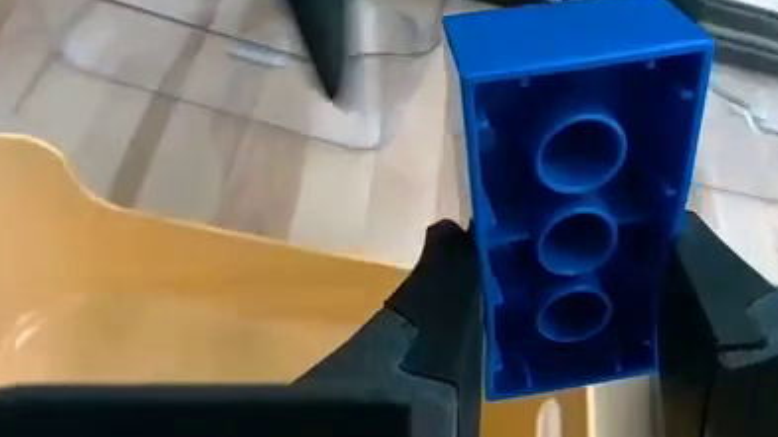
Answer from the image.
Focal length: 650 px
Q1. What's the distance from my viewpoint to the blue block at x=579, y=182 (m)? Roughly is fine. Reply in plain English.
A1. Somewhere near 0.08 m.

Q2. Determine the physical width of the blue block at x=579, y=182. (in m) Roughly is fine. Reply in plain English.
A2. Looks like 0.03 m.

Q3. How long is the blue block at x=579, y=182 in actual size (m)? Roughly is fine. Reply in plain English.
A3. I'd say 0.05 m.

